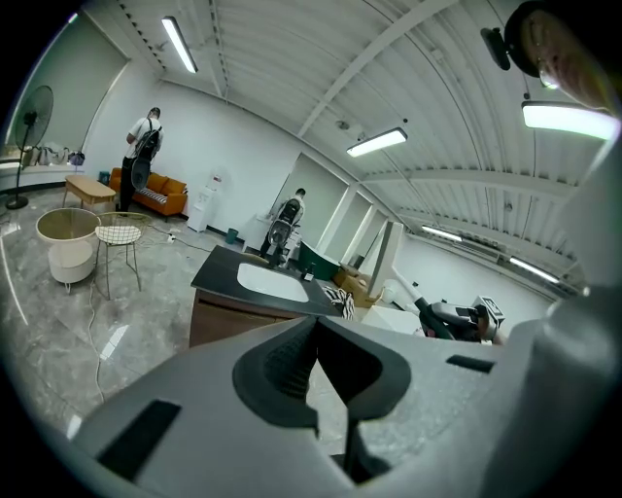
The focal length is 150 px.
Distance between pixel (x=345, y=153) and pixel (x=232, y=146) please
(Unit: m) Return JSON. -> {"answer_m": 2.34}
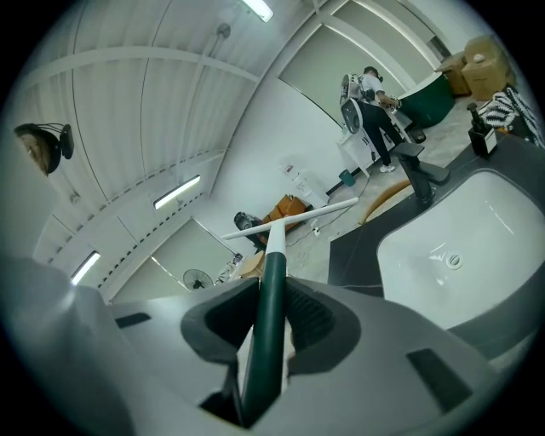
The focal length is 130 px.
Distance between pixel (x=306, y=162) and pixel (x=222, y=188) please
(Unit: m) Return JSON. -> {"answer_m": 2.65}
